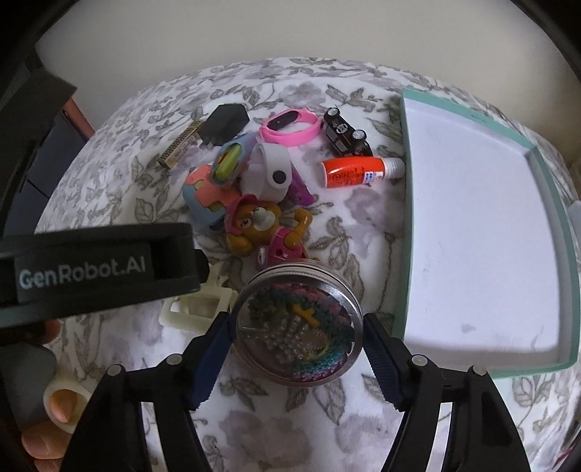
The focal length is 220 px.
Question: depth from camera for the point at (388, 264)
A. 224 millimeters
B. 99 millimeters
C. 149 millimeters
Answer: C.

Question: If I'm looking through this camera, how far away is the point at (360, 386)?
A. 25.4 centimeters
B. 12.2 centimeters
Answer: B.

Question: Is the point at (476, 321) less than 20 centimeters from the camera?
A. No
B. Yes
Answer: B.

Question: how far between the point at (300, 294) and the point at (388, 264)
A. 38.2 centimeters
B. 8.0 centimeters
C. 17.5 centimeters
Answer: B.

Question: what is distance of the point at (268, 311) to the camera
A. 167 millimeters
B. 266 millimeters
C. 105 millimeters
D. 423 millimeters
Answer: C.

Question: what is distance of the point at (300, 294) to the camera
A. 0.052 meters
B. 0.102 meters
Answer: B.

